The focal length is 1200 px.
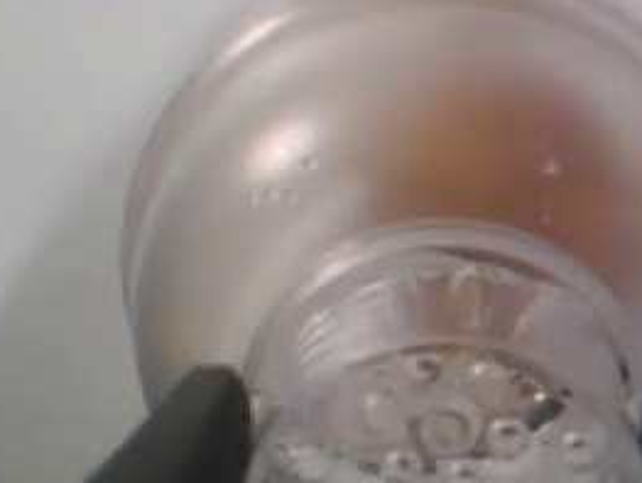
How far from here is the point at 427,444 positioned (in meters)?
0.10

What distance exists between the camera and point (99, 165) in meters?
0.38

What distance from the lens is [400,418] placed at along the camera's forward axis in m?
0.11

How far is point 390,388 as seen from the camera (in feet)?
0.35

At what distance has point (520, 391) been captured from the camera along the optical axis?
10.5cm

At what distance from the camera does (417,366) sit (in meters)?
0.11

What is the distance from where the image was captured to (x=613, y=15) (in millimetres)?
316

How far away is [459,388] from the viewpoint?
4.14 inches

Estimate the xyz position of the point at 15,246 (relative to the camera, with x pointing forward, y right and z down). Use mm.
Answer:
(389, -94, 1)

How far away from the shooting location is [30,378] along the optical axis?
0.39m
